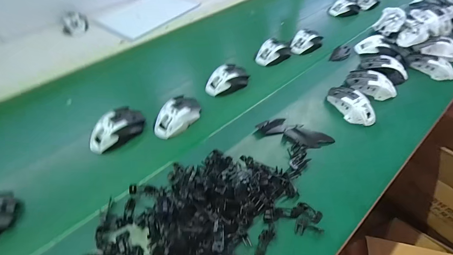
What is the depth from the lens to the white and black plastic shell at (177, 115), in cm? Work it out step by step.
Edge pixels: (154, 134), (196, 99)
Real size across the view ≈ 11.7 cm
Apparent size = sqrt((196 - 154)^2 + (134 - 99)^2) = 55 px
Focal length ≈ 240 px
Distance = focal length * real size / apparent size = 240 * 11.7 / 55 = 51.1 cm
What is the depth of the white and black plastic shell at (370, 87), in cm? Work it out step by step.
Edge pixels: (349, 72), (396, 95)
Real size across the view ≈ 12.8 cm
Apparent size = sqrt((396 - 349)^2 + (95 - 72)^2) = 52 px
Distance = focal length * real size / apparent size = 240 * 12.8 / 52 = 59.1 cm
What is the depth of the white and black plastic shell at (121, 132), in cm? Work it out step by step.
Edge pixels: (89, 147), (145, 118)
Real size across the view ≈ 13.1 cm
Apparent size = sqrt((145 - 89)^2 + (147 - 118)^2) = 63 px
Distance = focal length * real size / apparent size = 240 * 13.1 / 63 = 49.9 cm
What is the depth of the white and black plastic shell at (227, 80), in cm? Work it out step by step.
Edge pixels: (204, 90), (247, 72)
Real size across the view ≈ 11.2 cm
Apparent size = sqrt((247 - 204)^2 + (90 - 72)^2) = 47 px
Distance = focal length * real size / apparent size = 240 * 11.2 / 47 = 57.2 cm
